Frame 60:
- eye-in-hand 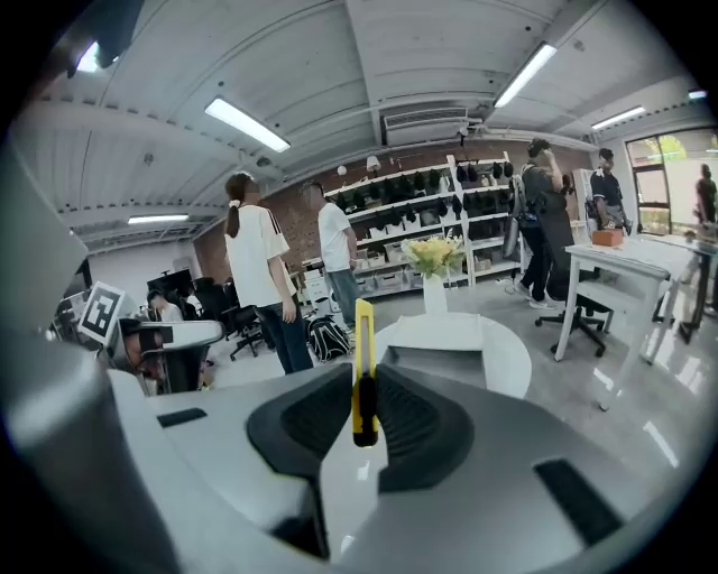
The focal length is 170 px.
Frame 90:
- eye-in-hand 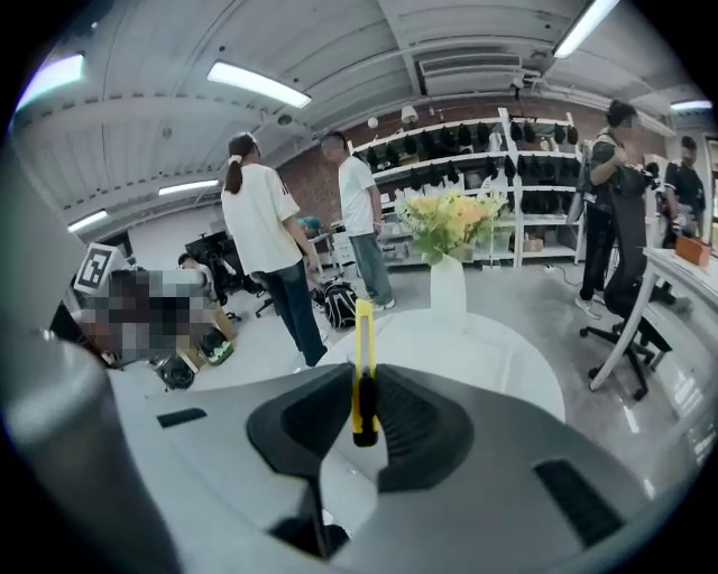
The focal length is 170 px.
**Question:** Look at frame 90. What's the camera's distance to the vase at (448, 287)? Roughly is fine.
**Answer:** The vase at (448, 287) sits about 0.3 m away.

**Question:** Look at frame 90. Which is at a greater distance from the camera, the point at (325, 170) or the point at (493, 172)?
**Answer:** the point at (325, 170)

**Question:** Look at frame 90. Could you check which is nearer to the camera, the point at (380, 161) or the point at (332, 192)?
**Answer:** Looks like the point at (380, 161).

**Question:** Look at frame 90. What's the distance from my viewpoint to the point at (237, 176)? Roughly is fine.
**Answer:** It's about 0.7 m away.

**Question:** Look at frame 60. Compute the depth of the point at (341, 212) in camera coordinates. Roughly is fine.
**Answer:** Estimated at 1.5 m.

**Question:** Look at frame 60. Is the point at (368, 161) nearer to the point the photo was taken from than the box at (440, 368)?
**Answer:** No

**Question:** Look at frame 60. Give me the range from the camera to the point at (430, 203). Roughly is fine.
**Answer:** I'd estimate 2.3 m.

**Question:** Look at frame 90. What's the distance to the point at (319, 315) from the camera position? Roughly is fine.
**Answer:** I'd say 1.9 m.

